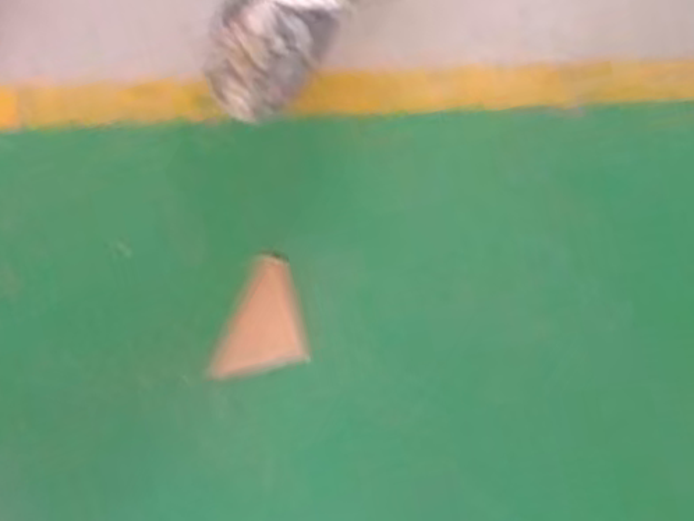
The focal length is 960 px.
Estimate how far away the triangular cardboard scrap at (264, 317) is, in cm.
93.2
